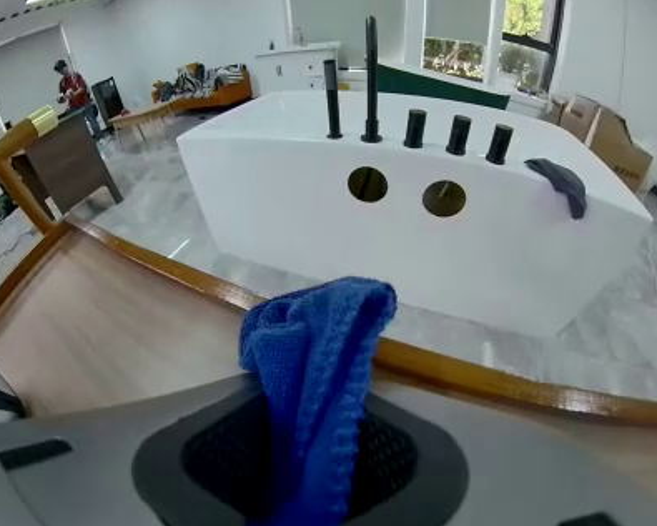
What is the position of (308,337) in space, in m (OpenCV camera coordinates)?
(-0.007, 0.026, 0.086)

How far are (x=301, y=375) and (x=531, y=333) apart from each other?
1.084m

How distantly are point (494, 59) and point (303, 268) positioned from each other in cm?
356.6

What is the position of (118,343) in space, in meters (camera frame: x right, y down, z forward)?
(-0.137, 0.056, 0.132)

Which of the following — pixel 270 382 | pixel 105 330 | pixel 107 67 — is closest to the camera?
pixel 270 382

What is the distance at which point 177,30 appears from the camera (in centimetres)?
270.1

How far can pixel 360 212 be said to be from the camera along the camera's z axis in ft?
2.413

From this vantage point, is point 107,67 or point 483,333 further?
point 107,67

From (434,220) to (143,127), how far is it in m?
4.104

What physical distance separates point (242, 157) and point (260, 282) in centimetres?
52.6

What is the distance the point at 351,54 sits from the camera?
279.9 cm

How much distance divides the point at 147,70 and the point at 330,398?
19.122 ft

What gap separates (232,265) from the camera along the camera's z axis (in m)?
1.114

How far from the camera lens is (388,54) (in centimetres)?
269.2

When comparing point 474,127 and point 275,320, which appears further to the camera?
point 474,127

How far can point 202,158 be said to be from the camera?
79.0 centimetres

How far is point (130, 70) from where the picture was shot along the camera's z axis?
10.543ft

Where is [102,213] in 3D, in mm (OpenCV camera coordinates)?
(-1764, -373, 1514)

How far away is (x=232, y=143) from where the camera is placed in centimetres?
70.6

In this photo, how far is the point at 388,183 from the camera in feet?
2.103

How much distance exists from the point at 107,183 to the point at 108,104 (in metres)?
3.788

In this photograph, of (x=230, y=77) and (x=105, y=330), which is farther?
(x=230, y=77)

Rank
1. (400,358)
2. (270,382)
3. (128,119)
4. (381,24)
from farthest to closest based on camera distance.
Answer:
(381,24)
(128,119)
(400,358)
(270,382)
